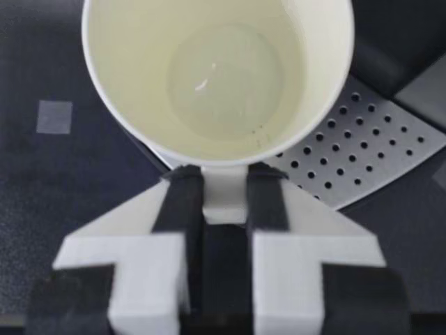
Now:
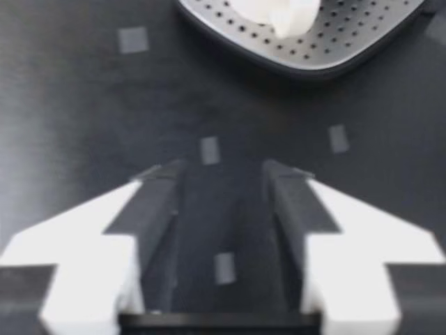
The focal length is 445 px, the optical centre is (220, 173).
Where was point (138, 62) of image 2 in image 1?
[51, 149]
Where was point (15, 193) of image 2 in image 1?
out of view
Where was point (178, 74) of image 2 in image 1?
[98, 175]
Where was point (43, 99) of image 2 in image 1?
out of view
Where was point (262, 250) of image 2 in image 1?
out of view
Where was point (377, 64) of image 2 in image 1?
[356, 211]
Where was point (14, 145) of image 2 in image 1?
out of view
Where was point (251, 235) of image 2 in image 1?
out of view
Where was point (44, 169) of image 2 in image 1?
out of view
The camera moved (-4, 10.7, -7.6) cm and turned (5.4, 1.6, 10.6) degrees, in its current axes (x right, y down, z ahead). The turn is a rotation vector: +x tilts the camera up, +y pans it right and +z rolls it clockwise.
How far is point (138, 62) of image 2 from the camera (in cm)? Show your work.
Same point in image 1: (51, 149)
Lens distortion: small
Corrected for the turn = (51, 149) rotated by (-5.4, -1.6, -10.6) degrees = (39, 224)
Parallax in y = 224 − 62 = 162 px
Pixels from centre = 224 − 173 = 51 px
Depth = (focal length × move down − pixels from centre × move ahead) / parallax = (445 × 10.7 − 51 × (-7.6)) / 162 = (4761.5 − (-387.6)) / 162 = 5149.1 / 162 = 31.8 cm
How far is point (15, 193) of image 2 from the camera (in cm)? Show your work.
Same point in image 1: out of view, so can't triangulate
Estimated depth ≈ 30.2 cm
